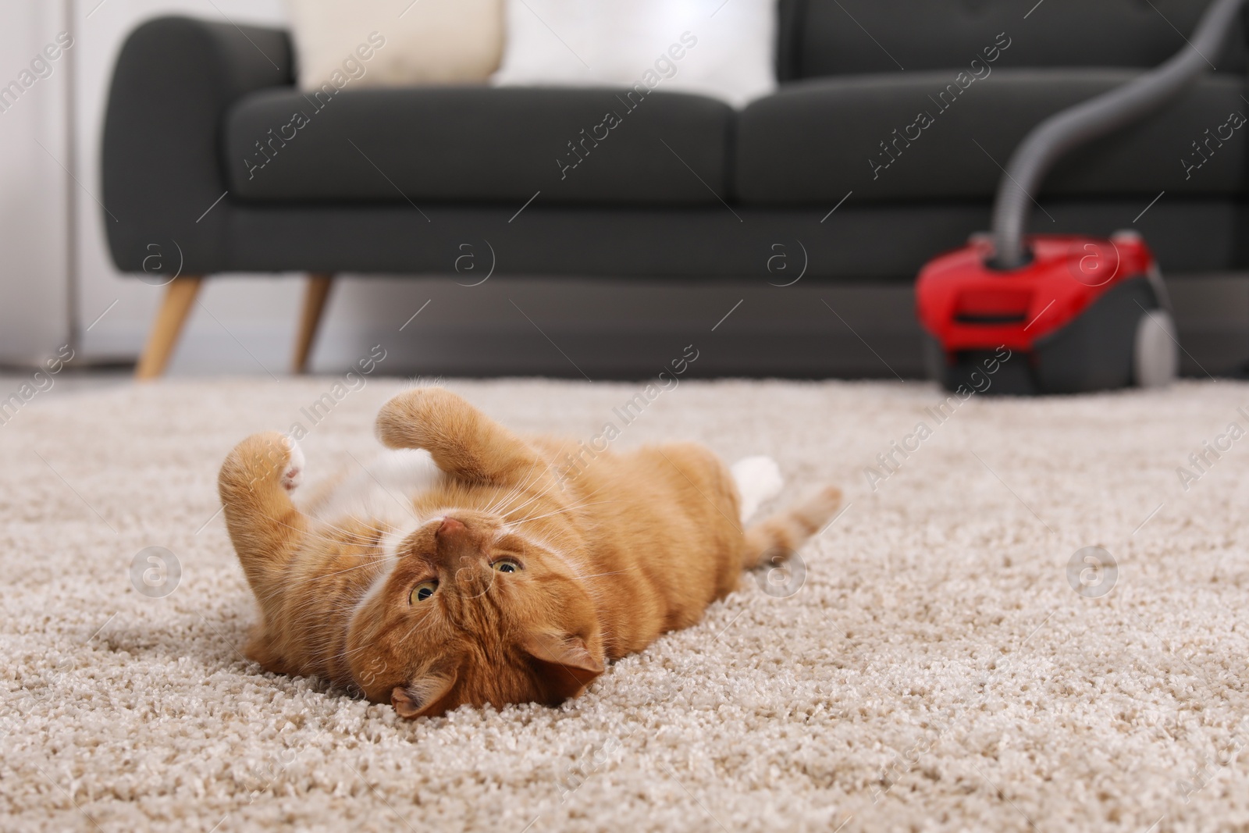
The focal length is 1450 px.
In camera coordinates, the ginger cat has a depth of ninety-three centimetres.
The camera's distance to the red vacuum cleaner body comes out to one hundred ninety-two centimetres.
The z-distance from the camera to the sofa cushion near (480, 145) is two hundred fifteen centimetres.
Measured from the camera, the closer of the sofa armrest and the point at (493, 460) is the point at (493, 460).
The straight-line distance between the sofa armrest near (178, 137) and the red vacuum cleaner body near (1048, 316) is one hundred thirty-three centimetres.
Relative to the camera, the point at (542, 11) sits at a depth of two hundred forty-six centimetres.
